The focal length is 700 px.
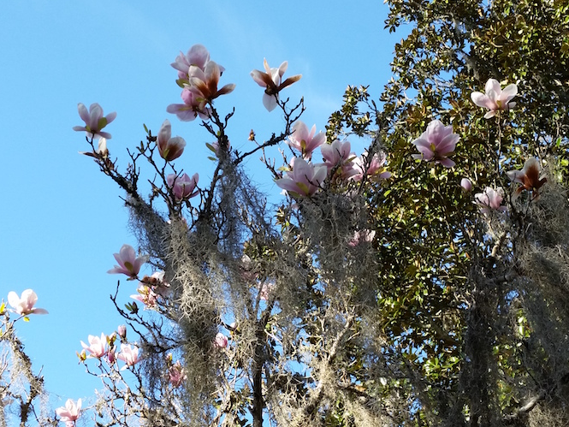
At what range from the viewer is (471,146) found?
3.87 m

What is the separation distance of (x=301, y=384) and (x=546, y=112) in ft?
9.54

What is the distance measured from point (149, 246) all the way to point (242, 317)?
41cm

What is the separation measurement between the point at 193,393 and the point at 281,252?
480 millimetres

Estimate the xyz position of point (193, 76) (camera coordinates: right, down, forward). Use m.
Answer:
(-0.27, -0.41, 2.08)

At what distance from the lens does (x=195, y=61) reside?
2131mm

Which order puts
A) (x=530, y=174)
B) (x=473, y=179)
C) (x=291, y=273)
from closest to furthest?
(x=291, y=273) → (x=530, y=174) → (x=473, y=179)

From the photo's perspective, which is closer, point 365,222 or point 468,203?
point 365,222

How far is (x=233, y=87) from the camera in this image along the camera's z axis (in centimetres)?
212

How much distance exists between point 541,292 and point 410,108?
2656mm

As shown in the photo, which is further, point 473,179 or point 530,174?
point 473,179

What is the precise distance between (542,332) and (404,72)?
10.4ft

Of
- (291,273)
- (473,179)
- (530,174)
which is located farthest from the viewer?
(473,179)

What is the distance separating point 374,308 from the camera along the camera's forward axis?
2.06 m

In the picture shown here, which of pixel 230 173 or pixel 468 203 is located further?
pixel 468 203

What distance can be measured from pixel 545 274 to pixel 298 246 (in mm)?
854

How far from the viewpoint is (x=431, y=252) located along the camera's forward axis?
12.1ft

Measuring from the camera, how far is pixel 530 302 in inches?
93.2

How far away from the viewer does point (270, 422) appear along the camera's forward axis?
2.13m

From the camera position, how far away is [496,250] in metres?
2.57

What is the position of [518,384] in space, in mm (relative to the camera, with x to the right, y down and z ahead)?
(866, 632, 2582)

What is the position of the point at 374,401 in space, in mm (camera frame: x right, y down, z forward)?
(276, 579, 2144)

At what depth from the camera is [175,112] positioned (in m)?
2.14
